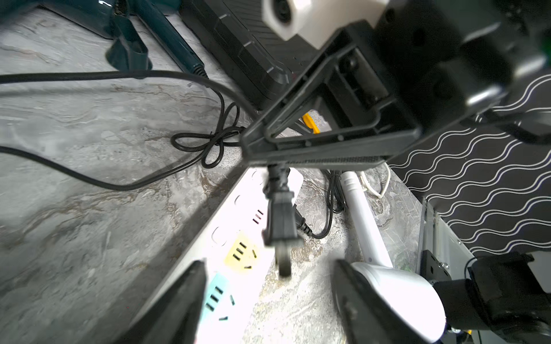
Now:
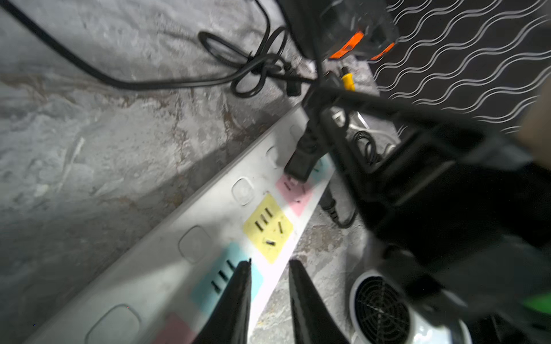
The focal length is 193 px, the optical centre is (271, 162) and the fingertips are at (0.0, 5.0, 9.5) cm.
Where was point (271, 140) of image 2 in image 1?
[238, 189]
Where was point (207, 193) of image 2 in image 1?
[194, 244]
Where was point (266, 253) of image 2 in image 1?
[245, 275]
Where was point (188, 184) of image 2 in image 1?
[183, 241]
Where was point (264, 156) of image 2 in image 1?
[233, 204]
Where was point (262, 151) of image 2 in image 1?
[231, 200]
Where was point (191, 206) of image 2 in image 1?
[185, 256]
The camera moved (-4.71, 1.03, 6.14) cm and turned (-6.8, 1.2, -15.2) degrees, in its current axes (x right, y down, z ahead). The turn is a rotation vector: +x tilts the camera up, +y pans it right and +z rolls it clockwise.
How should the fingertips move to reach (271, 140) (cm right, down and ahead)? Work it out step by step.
Same point in image 1: (238, 189)
Lens distortion: small
Without the rotation = (238, 189) rotated by (6.8, -1.2, 15.2) degrees = (231, 156)
Shift in x = 231 - 271 = -40 px
Pixels from centre = 231 - 271 = -40 px
Depth = (focal length × move right - pixels from centre × move ahead) / shift = (193 × (-4.71) - (-40) × 6.14) / (-40) = (-909.03 - (-245.6)) / (-40) = -663.43 / (-40) = 16.6 cm
Right of the camera = (x - centre x) × depth / focal length = (271 - 271) × 16.6 / 193 = 0.0 cm
Down from the camera = (y - centre y) × depth / focal length = (140 - 162) × 16.6 / 193 = -1.9 cm
Offset = (right, down, depth) - fingertips = (0.0, -1.9, 16.6) - (0.0, 5.0, 9.5) = (0.0, -6.9, 7.1) cm
Between the fingers? no
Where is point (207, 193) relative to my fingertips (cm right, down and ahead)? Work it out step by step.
Same point in image 1: (194, 244)
Lens distortion: small
Without the rotation = (194, 244) rotated by (6.8, -1.2, 15.2) degrees = (177, 196)
Shift in x = 177 - 207 = -30 px
Pixels from centre = 177 - 271 = -94 px
Depth = (focal length × move right - pixels from centre × move ahead) / shift = (193 × (-4.71) - (-94) × 6.14) / (-30) = (-909.03 - (-577.16)) / (-30) = -331.87 / (-30) = 11.1 cm
Right of the camera ≈ -3.7 cm
Down from the camera ≈ 1.6 cm
Offset = (right, down, depth) - fingertips = (-3.7, 1.6, 11.1) - (0.0, 5.0, 9.5) = (-3.7, -3.4, 1.6) cm
Between the fingers? no
